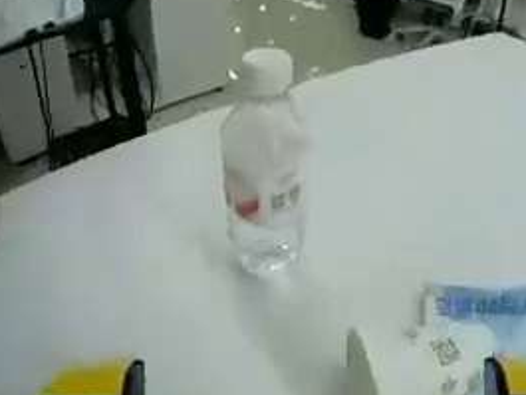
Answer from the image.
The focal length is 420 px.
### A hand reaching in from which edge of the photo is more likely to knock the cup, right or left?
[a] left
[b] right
[b] right

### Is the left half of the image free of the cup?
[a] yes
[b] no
[a] yes

